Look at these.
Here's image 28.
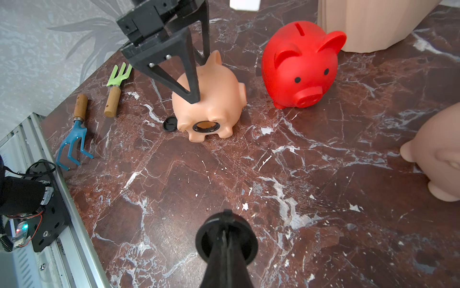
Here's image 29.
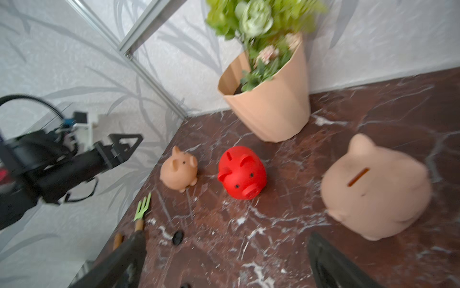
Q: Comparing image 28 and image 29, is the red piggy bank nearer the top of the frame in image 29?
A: no
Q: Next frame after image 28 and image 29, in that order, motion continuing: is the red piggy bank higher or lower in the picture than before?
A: lower
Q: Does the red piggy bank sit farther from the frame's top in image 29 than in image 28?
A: yes
